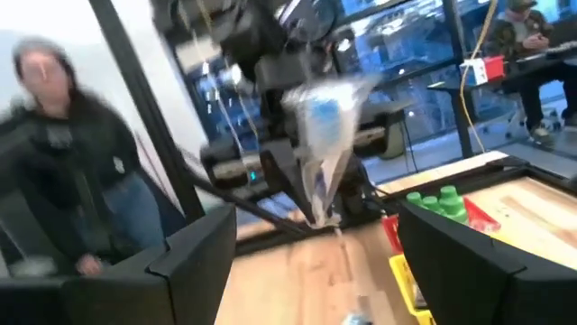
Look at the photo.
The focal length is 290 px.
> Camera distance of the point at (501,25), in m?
2.607
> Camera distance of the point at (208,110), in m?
3.584
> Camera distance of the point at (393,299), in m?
0.429
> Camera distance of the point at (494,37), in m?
2.548
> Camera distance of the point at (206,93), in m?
3.544
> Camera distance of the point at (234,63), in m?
0.293
